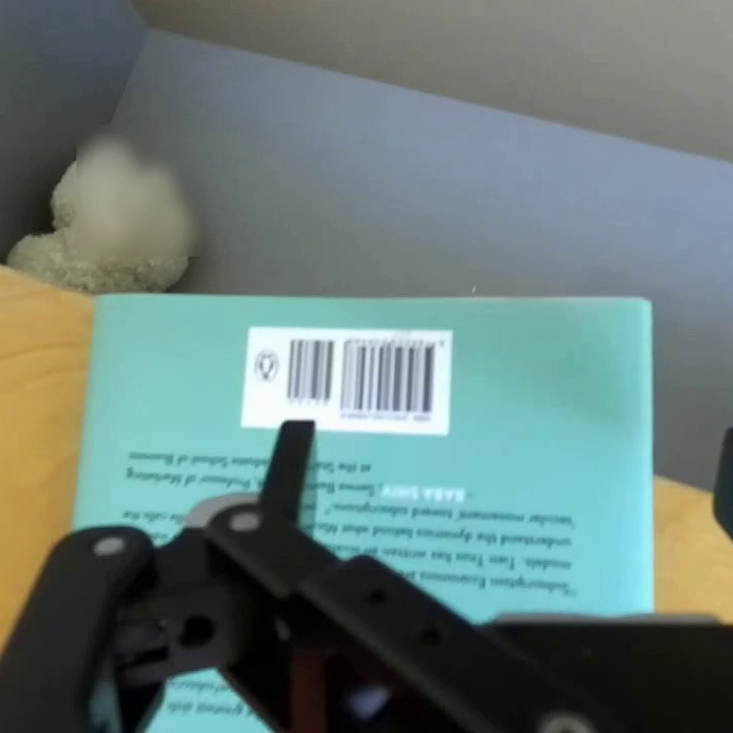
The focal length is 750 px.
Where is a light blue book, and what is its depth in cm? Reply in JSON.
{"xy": [476, 398], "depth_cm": 19.5}
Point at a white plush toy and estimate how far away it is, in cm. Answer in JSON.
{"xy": [119, 245], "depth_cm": 43.5}
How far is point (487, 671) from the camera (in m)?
0.077
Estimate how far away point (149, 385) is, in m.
0.212
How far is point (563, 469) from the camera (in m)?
0.188
